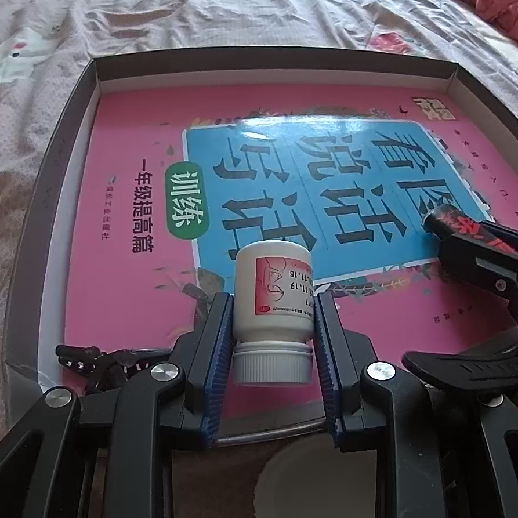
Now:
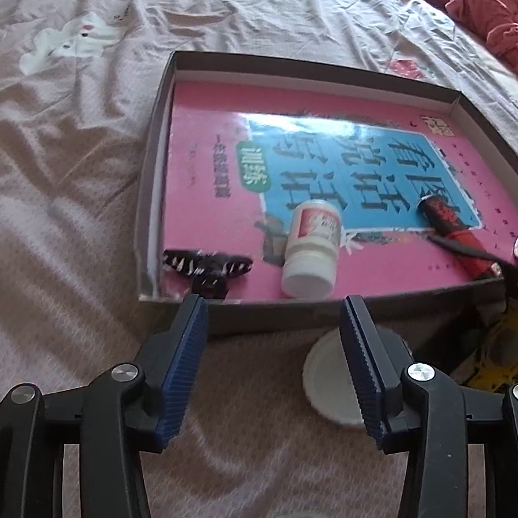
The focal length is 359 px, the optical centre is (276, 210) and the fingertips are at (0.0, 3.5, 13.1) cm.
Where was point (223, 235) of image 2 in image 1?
[139, 311]
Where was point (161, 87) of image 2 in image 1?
[66, 109]
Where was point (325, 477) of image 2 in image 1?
out of view
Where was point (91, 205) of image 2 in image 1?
out of view
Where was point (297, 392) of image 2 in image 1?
out of view
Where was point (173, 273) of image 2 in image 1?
[70, 371]
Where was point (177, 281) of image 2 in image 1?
[75, 378]
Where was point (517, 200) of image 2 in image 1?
out of view
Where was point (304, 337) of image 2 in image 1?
[253, 455]
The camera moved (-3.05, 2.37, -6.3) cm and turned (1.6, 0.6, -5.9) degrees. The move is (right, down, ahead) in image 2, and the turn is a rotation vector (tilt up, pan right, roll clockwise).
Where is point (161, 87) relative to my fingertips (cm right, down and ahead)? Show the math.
Match in image 1: (66, 109)
Lens distortion: too large to triangulate
Depth: about 22.7 cm
Right of the camera: about -7.9 cm
Down from the camera: about -8.5 cm
From the fingertips = (right, down, depth) - fingertips = (-7.9, -8.5, 22.7) - (0.0, 3.5, 13.1) = (-7.9, -12.0, 9.6) cm
Between the fingers? no
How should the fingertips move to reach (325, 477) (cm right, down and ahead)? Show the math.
Match in image 1: out of view, so can't triangulate
Depth: about 12.0 cm
Right of the camera: about 2.1 cm
Down from the camera: about 11.3 cm
From the fingertips = (right, down, depth) - fingertips = (2.1, 11.3, 12.0) - (0.0, 3.5, 13.1) = (2.1, 7.8, -1.1) cm
Between the fingers? no
